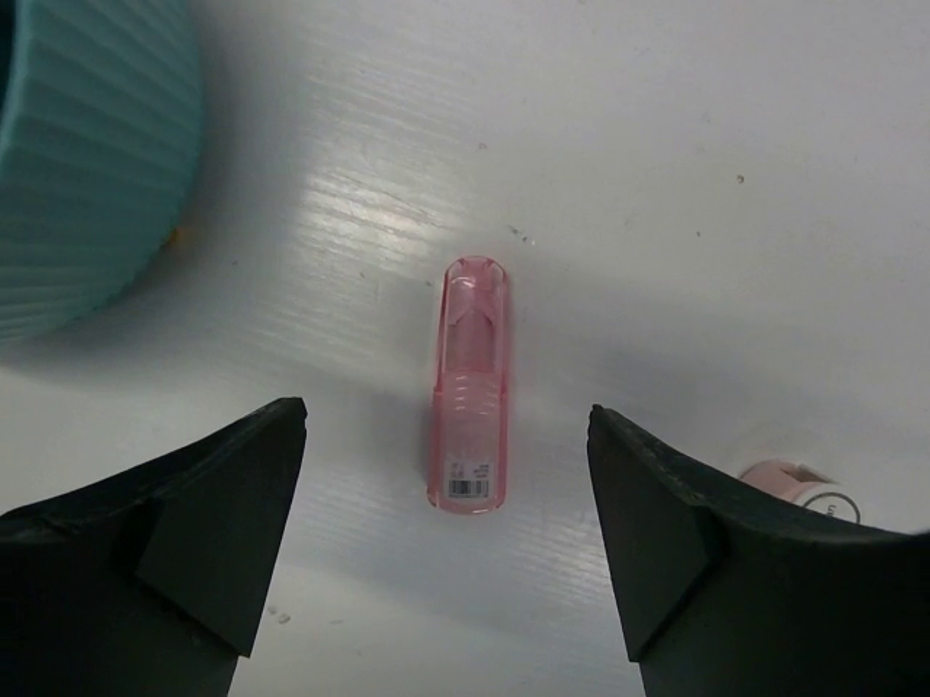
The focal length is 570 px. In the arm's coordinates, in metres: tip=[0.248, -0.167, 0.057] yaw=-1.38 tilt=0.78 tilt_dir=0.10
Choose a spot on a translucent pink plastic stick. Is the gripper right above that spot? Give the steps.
Translucent pink plastic stick: pixel (472, 355)
Spot straight below the gripper: (437, 390)
Offset right in the image ≈ 0.011 m
Offset up in the image ≈ 0.012 m
Image right, in the arm's axes = (cos(yaw), sin(yaw)) = (cos(-1.38), sin(-1.38)) = (0.190, -0.982)
Image up, in the arm's axes = (-sin(yaw), cos(yaw)) = (0.982, 0.190)
Move = offset right * image right + offset up * image up = 0.011 * (0.190, -0.982) + 0.012 * (0.982, 0.190) = (0.014, -0.009) m
New position = tip + move = (0.248, -0.167) + (0.014, -0.009) = (0.262, -0.176) m
Length of the move = sqrt(0.014^2 + (-0.009)^2) = 0.017 m
Lined up (within 0.02 m)? 0.017 < 0.02, so yes
